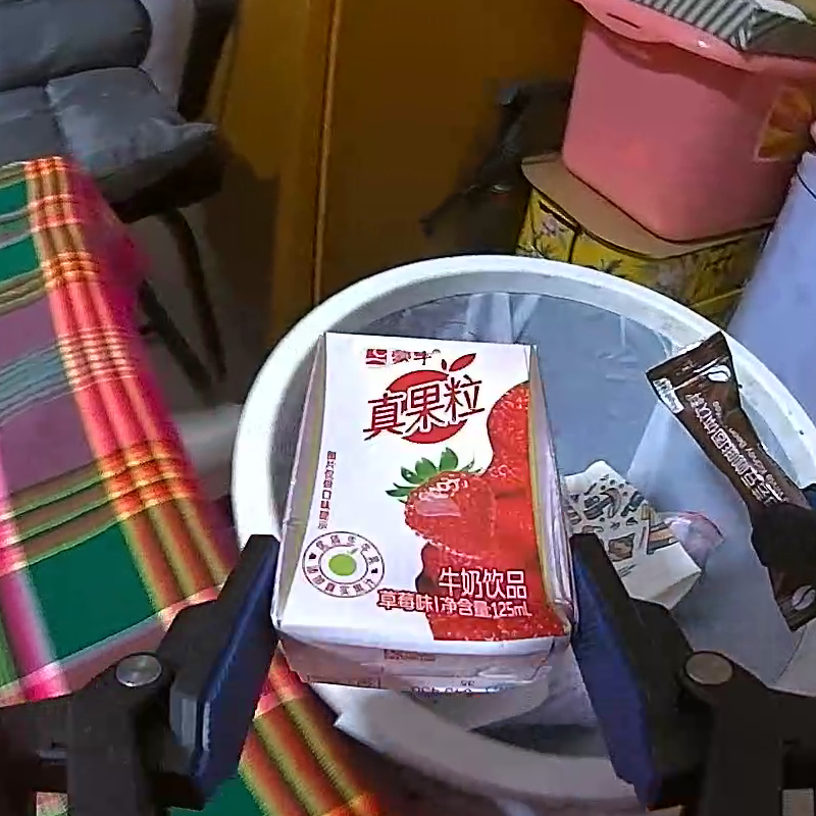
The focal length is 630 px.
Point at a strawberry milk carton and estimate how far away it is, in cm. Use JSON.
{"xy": [424, 546], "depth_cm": 10.9}
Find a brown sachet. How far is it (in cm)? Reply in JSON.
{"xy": [697, 385], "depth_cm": 17.2}
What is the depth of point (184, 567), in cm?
17.5
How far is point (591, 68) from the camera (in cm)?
52.7
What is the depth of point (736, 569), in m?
0.259
